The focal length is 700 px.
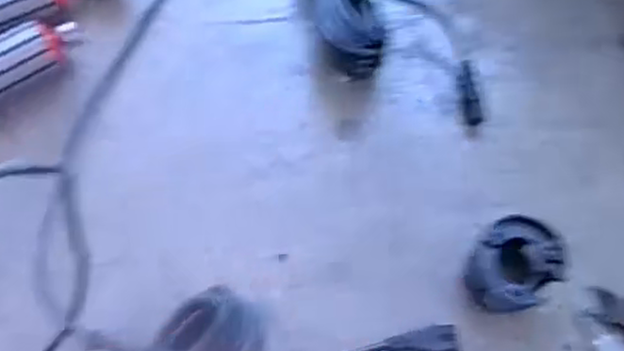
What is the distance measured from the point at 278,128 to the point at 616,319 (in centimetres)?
35.1

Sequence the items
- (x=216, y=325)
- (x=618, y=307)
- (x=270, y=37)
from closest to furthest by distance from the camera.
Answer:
(x=216, y=325) < (x=618, y=307) < (x=270, y=37)

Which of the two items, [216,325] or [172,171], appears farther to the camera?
[172,171]

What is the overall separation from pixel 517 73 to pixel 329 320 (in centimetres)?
32.5

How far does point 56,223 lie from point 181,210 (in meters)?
0.111

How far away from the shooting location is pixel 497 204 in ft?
2.180

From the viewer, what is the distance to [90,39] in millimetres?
669

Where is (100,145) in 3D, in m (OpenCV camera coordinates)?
(-0.195, -0.027, 0.648)

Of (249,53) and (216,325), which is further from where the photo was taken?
(249,53)

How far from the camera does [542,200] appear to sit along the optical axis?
67.5 centimetres

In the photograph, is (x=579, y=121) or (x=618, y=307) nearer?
(x=618, y=307)

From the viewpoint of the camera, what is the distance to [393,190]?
644 mm

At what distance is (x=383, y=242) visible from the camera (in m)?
0.627

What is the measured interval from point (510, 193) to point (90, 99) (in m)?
0.409

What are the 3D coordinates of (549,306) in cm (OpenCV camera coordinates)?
(21.3, 11.7, 62.5)

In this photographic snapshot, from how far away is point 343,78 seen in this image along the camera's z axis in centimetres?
68.1

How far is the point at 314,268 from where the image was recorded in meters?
0.623

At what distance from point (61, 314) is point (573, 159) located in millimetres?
494

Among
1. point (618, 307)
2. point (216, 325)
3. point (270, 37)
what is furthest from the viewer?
point (270, 37)

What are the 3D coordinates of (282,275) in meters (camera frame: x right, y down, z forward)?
(-0.026, 0.088, 0.622)

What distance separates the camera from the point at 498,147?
0.679m

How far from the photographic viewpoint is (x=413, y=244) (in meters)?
0.625

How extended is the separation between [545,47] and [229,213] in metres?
0.371
